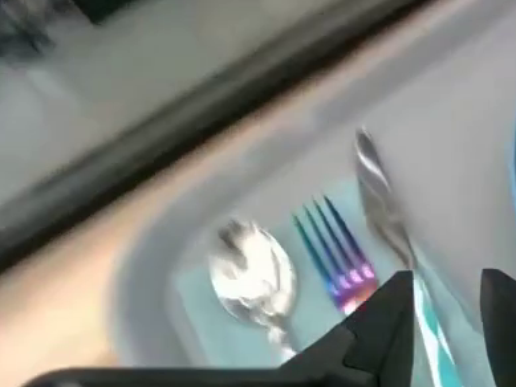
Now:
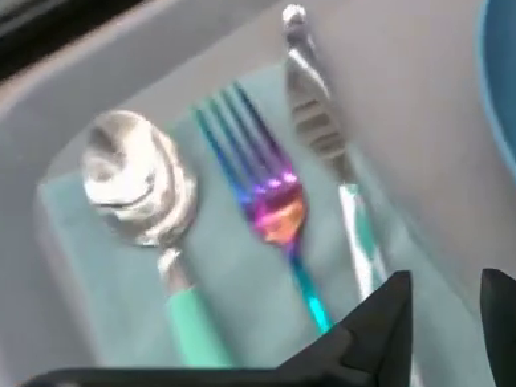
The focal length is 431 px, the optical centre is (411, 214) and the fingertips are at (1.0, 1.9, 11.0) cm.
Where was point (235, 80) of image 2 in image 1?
[323, 190]
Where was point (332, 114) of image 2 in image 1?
[394, 207]
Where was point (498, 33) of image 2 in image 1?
out of view
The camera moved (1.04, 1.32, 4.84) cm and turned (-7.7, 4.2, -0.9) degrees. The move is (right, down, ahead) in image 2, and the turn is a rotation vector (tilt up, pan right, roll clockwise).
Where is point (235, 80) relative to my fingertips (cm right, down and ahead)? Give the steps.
Match in image 1: (323, 190)
Lens distortion: small
With the camera's turn undone = (323, 190) rotated by (7.7, -4.2, 0.9) degrees = (289, 128)
Disparity in x = 289 - 235 = 54 px
Pixels from centre = 289 - 411 = -122 px
Depth = (focal length × move right - pixels from centre × move ahead) / disparity = (431 × 1.04 - (-122) × 4.84) / 54 = (448.24 - (-590.48)) / 54 = 1038.72 / 54 = 19.2 cm
Right of the camera = (x - centre x) × depth / focal length = (235 - 411) × 19.2 / 431 = -7.8 cm
Down from the camera = (y - centre y) × depth / focal length = (80 - 214) × 19.2 / 431 = -6.0 cm
From the fingertips = (right, down, depth) - fingertips = (-7.8, -6.0, 19.2) - (1.0, 1.9, 11.0) = (-8.8, -7.9, 8.2) cm
Between the fingers? no
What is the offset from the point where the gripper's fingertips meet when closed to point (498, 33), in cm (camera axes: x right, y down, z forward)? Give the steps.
Match in image 1: out of view, so can't triangulate
Depth ≈ 16.8 cm
Right of the camera = (x - centre x) × depth / focal length = (498 - 411) × 16.8 / 431 = 3.4 cm
Down from the camera = (y - centre y) × depth / focal length = (33 - 214) × 16.8 / 431 = -7.1 cm
From the fingertips = (right, down, depth) - fingertips = (3.4, -7.1, 16.8) - (1.0, 1.9, 11.0) = (2.4, -9.0, 5.8) cm
Between the fingers? no
